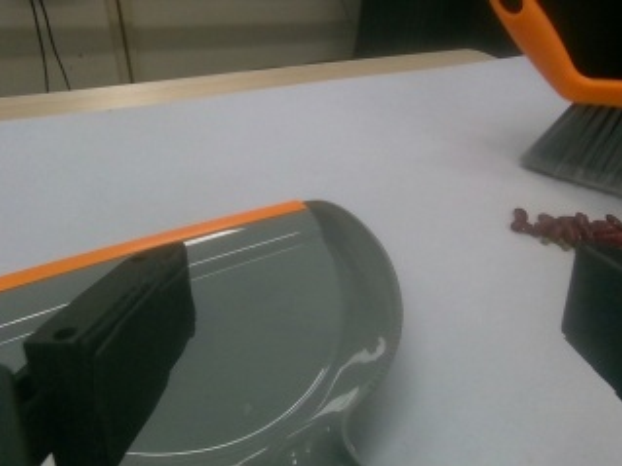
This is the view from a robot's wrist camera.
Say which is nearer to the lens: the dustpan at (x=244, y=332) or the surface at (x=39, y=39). dustpan at (x=244, y=332)
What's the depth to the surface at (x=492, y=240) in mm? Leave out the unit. 267
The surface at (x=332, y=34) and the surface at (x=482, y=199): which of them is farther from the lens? surface at (x=332, y=34)
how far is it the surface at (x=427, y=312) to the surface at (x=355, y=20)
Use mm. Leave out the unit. 1696
